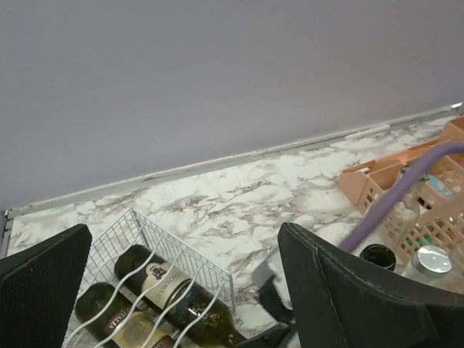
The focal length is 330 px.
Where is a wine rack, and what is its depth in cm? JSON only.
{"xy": [114, 243], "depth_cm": 67.4}
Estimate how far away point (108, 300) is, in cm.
50.0
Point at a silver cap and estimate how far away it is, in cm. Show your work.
Location: (430, 260)
Opposite edges: (421, 273), (443, 250)
Apparent size = sqrt((443 - 421)^2 + (273 - 250)^2) = 32 px
Actual size ≈ 3.4 cm
Distance from the camera = focal length * actual size / apparent size = 330 * 3.4 / 32 = 35.1 cm
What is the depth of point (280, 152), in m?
0.80
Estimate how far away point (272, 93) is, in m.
0.71
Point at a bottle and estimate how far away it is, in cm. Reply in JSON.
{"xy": [130, 337], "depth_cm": 46.6}
